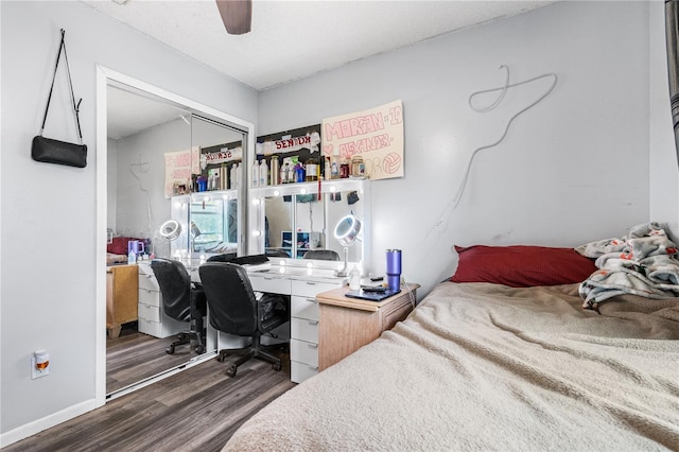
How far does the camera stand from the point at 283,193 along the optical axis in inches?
120

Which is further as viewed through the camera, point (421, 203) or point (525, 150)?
point (421, 203)

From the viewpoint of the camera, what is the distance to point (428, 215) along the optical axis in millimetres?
2418

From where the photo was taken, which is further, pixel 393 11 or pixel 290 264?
pixel 290 264

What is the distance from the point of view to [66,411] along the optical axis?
6.07 ft

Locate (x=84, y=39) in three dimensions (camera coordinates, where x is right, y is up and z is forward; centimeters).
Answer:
(-163, 119, 198)

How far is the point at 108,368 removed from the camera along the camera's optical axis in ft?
7.14

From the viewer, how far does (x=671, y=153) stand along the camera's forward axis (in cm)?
152

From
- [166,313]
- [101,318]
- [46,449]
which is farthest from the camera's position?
[166,313]

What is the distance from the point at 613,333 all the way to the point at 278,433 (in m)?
1.21

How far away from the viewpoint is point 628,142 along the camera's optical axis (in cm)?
181

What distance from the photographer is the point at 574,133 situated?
6.36 ft

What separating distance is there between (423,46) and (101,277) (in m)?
2.87

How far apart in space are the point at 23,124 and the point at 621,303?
10.2 feet

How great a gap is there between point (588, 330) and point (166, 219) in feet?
9.22

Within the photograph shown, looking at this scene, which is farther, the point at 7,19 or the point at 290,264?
the point at 290,264

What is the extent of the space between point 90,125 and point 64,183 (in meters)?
0.41

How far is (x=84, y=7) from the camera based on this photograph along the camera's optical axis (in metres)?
1.99

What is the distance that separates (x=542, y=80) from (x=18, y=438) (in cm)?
372

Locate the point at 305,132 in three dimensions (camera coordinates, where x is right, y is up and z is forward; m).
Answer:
(-0.33, 0.91, 3.01)

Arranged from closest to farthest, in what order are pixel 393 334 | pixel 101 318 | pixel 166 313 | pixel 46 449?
pixel 393 334 → pixel 46 449 → pixel 101 318 → pixel 166 313

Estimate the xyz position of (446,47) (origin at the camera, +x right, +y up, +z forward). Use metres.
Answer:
(0.81, 1.36, 2.36)

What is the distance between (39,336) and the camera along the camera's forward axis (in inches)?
70.0
